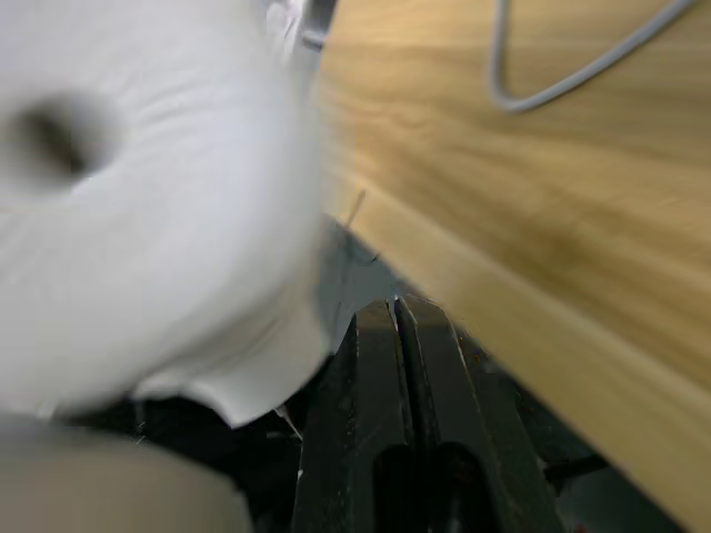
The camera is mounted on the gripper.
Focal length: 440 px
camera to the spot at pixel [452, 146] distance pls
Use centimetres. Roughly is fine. roughly 34 cm
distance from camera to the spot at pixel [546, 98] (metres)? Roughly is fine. roughly 0.27 m
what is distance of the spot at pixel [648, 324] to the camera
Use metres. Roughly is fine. roughly 0.20 m
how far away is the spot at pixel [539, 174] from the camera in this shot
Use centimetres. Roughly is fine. roughly 26 cm
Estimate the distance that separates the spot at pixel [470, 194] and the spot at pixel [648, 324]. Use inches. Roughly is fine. roughly 6 in
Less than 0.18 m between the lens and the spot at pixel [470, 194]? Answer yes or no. no
